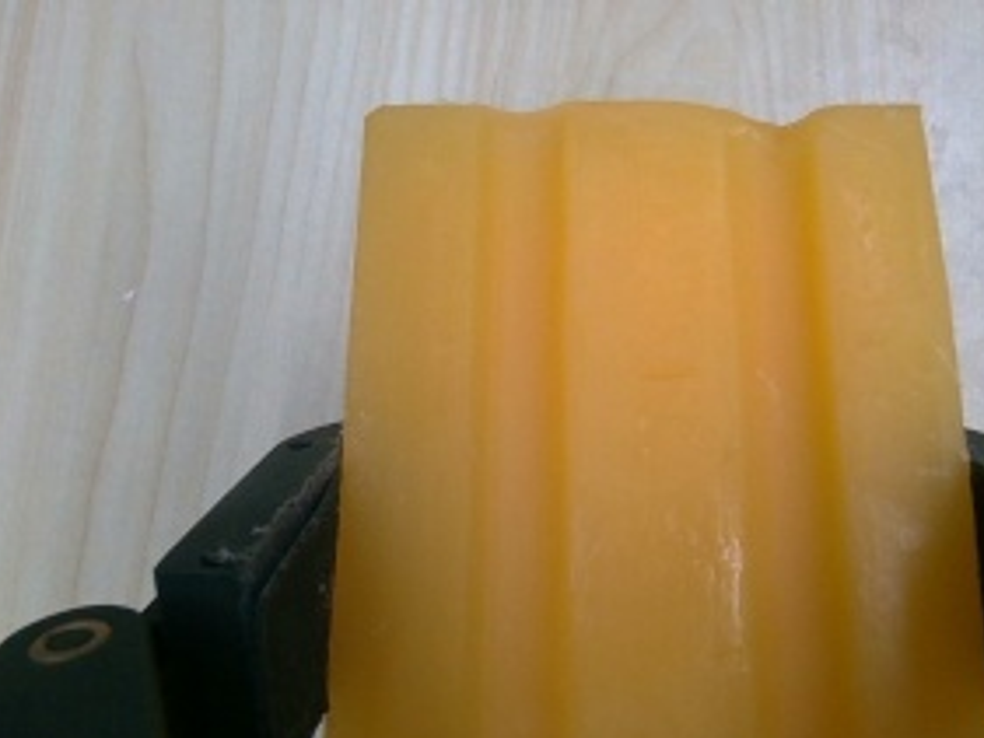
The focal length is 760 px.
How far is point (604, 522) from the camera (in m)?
0.075
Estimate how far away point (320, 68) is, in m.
0.186
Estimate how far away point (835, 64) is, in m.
0.186
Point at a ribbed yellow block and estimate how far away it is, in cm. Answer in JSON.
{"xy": [660, 652], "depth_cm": 7.3}
